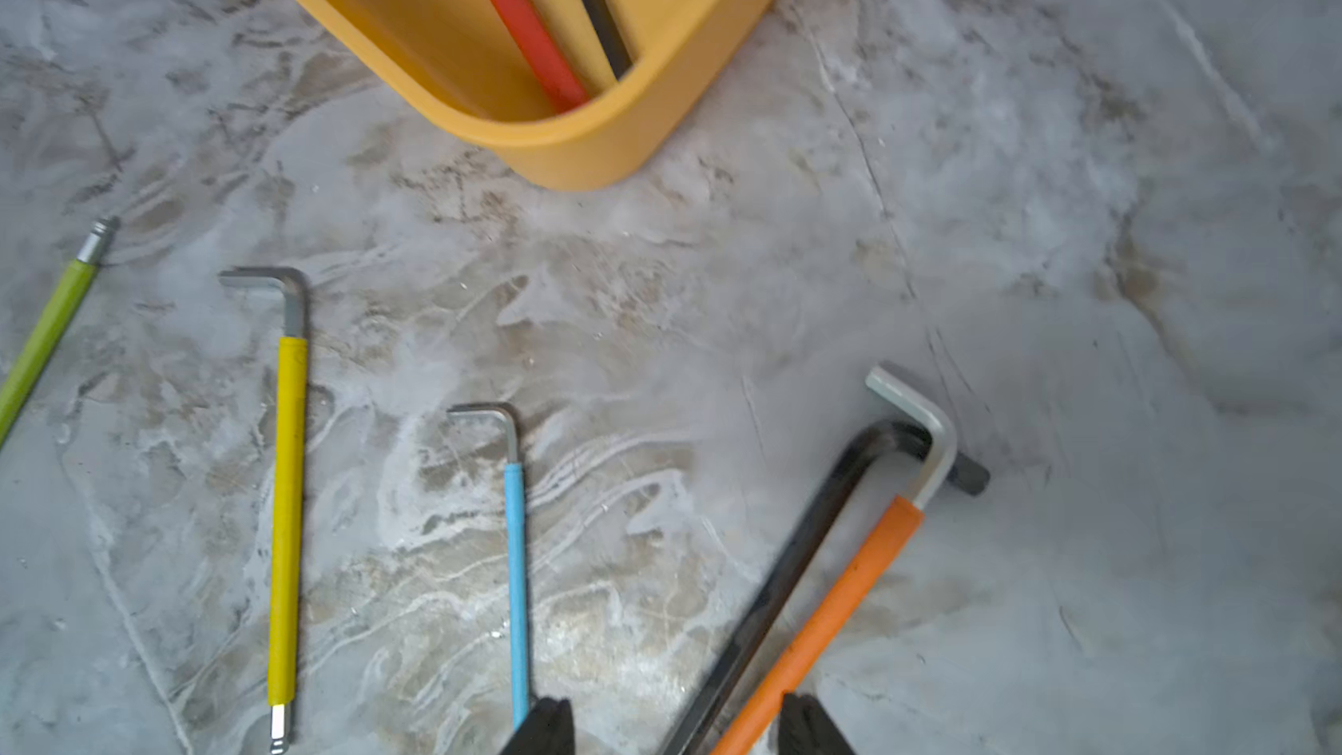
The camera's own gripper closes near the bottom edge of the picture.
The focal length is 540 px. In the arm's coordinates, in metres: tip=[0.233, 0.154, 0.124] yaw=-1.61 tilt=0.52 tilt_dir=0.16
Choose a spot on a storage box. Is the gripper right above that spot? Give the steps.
Storage box: pixel (612, 131)
Going straight down, the gripper lands at: (714, 571)
Error right in the picture ≈ -0.028 m
Error up in the picture ≈ 0.130 m
Picture right, in the arm's axes = (cos(yaw), sin(yaw)) = (cos(-1.61), sin(-1.61)) = (-0.039, -0.999)
Picture up, in the arm's axes = (-sin(yaw), cos(yaw)) = (0.999, -0.039)
Move = error right × picture right + error up × picture up = -0.028 × (-0.039, -0.999) + 0.130 × (0.999, -0.039) = (0.131, 0.023) m
Goal = tip + move = (0.233, 0.154) + (0.131, 0.023) = (0.364, 0.177) m
Length of the move = √(0.131² + 0.023²) = 0.133 m
Lined up (within 0.02 m)? 0.133 ≥ 0.02, so no
